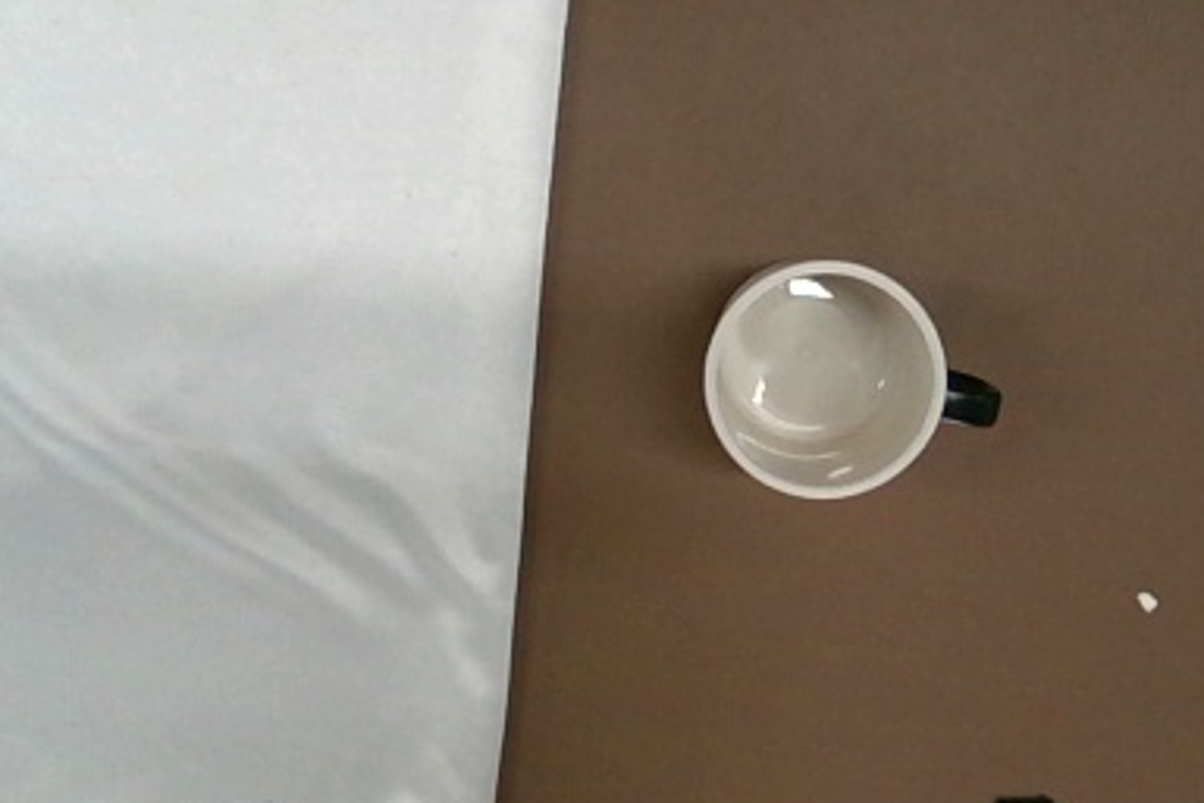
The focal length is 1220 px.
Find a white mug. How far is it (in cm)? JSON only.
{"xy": [819, 381], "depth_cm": 55.9}
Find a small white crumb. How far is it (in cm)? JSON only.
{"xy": [1149, 603], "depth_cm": 57.9}
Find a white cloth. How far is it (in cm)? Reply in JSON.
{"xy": [83, 406], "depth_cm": 55.9}
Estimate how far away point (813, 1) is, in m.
0.536
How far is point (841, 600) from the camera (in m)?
0.579
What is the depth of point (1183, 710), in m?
0.588
